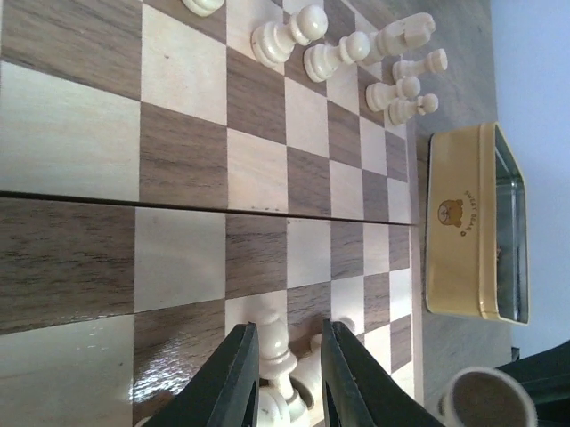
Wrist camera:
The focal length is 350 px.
range offset the spot at pixel (x=377, y=266) behind the spot at pixel (x=339, y=45): 2 inches
further back: the spot at pixel (x=346, y=28) or the spot at pixel (x=28, y=210): The spot at pixel (x=346, y=28)
measured depth of the spot at pixel (x=475, y=218): 12 inches
the spot at pixel (x=115, y=15) depth (from camera): 4 inches
depth of the spot at pixel (x=331, y=231): 6 inches
distance between the spot at pixel (x=28, y=210) and the spot at pixel (x=115, y=15): 2 inches
